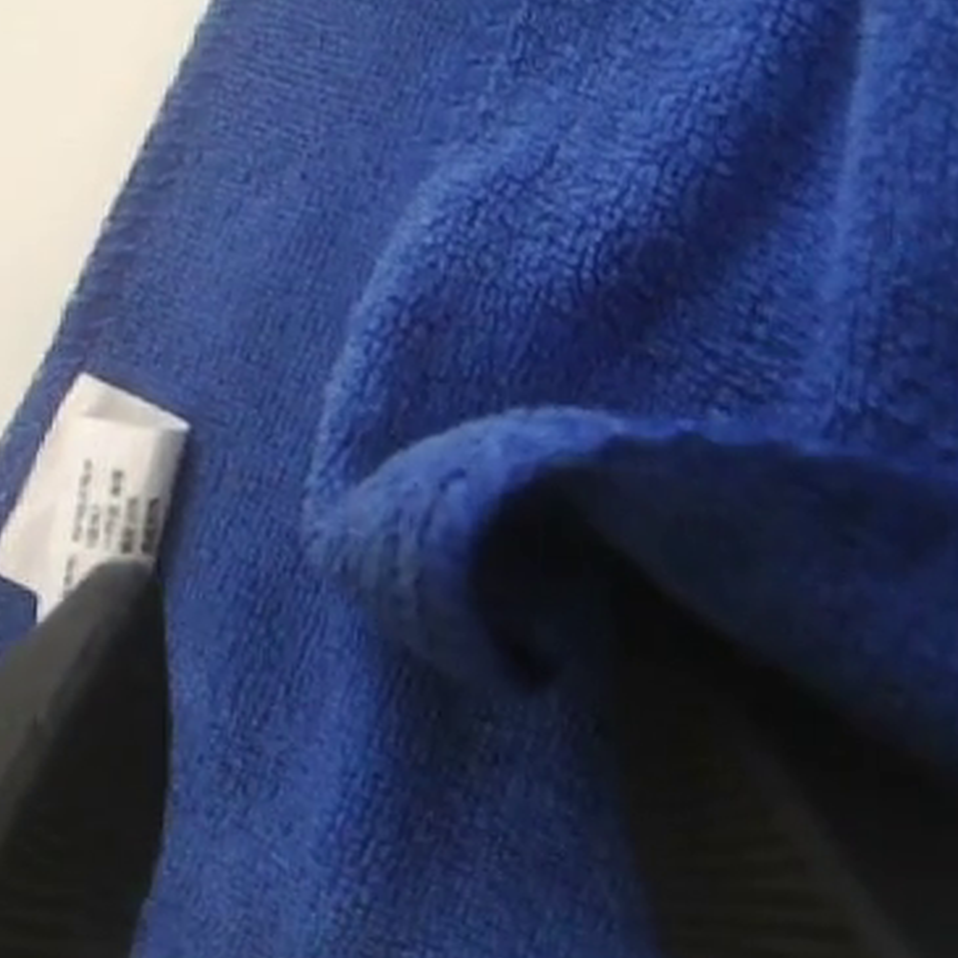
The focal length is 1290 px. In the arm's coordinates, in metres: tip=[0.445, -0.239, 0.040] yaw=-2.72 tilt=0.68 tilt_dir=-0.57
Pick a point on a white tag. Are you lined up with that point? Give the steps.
White tag: at (119, 497)
Spot straight below the gripper: (405, 650)
Offset right in the image ≈ -0.037 m
Offset up in the image ≈ 0.015 m
Image right, in the arm's axes = (cos(yaw), sin(yaw)) = (cos(-2.72), sin(-2.72)) = (-0.912, -0.409)
Image up, in the arm's axes = (-sin(yaw), cos(yaw)) = (0.409, -0.912)
Move = offset right * image right + offset up * image up = -0.037 * (-0.912, -0.409) + 0.015 * (0.409, -0.912) = (0.040, 0.001) m
Target = tip + move = (0.445, -0.239) + (0.040, 0.001) = (0.485, -0.238) m
Length of the move = sqrt(0.040^2 + 0.001^2) = 0.040 m
Lined up (within 0.02 m)? 0.040 >= 0.02, so no
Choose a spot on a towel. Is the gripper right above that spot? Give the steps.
Towel: at (712, 132)
Spot straight below the gripper: (405, 650)
Offset right in the image ≈ 0.032 m
Offset up in the image ≈ 0.047 m
Image right, in the arm's axes = (cos(yaw), sin(yaw)) = (cos(-2.72), sin(-2.72)) = (-0.912, -0.409)
Image up, in the arm's axes = (-sin(yaw), cos(yaw)) = (0.409, -0.912)
Move = offset right * image right + offset up * image up = 0.032 * (-0.912, -0.409) + 0.047 * (0.409, -0.912) = (-0.010, -0.056) m
Target = tip + move = (0.445, -0.239) + (-0.010, -0.056) = (0.435, -0.295) m
Length of the move = sqrt((-0.010)^2 + (-0.056)^2) = 0.057 m
Lined up (within 0.02 m)? 0.057 >= 0.02, so no
